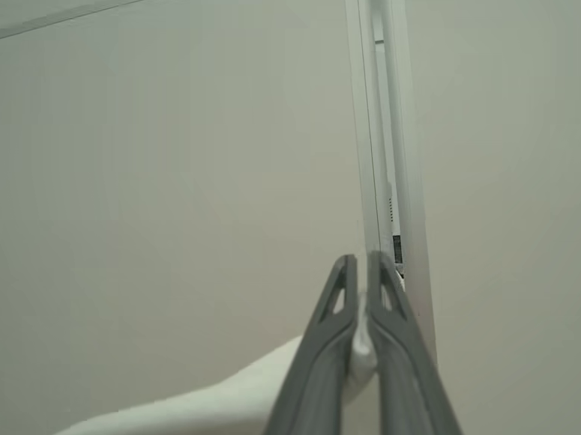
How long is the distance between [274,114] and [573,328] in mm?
473

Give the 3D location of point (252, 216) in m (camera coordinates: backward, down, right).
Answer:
(-0.538, 0.000, -0.052)

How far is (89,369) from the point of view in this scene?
638 millimetres

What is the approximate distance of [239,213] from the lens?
54.5cm

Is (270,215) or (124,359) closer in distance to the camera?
(270,215)

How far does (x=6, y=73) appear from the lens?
744mm

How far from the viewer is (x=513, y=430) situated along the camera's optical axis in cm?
39.2

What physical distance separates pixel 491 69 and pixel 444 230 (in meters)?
0.218

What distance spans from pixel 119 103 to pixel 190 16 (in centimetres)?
17.5

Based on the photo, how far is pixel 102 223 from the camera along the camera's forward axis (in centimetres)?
63.3

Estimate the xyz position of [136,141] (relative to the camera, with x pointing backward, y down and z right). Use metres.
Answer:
(-0.617, -0.116, -0.231)

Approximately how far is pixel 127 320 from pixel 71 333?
0.375 ft

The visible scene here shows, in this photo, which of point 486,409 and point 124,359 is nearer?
point 486,409

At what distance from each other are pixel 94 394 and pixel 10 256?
0.280m

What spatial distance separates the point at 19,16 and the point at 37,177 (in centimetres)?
30.7

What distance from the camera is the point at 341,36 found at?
1.668ft

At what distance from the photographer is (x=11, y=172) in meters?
0.716

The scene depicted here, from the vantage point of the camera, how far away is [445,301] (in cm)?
44.5

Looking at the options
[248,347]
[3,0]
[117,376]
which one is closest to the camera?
[248,347]

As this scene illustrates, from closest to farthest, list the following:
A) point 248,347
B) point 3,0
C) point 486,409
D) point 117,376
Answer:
point 486,409
point 248,347
point 117,376
point 3,0

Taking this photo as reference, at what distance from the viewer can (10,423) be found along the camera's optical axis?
0.700m

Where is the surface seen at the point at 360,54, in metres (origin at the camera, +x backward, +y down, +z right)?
(-0.498, -0.221, 0.095)
